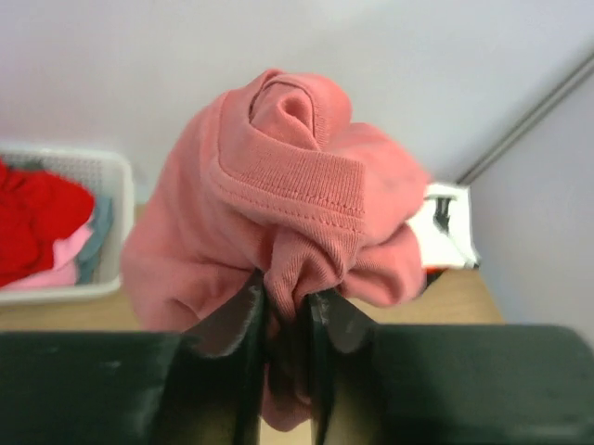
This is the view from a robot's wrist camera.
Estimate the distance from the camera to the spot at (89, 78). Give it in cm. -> about 51.4 centimeters
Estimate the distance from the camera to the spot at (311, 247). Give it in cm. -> about 10.7 centimeters
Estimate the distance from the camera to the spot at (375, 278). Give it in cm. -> about 13.1 centimeters
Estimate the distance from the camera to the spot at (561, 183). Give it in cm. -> about 78.2 centimeters
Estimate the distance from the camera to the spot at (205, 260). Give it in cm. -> about 13.2 centimeters
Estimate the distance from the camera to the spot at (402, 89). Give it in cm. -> about 68.2 centimeters
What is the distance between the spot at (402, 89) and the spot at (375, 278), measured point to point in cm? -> about 63.8 centimeters
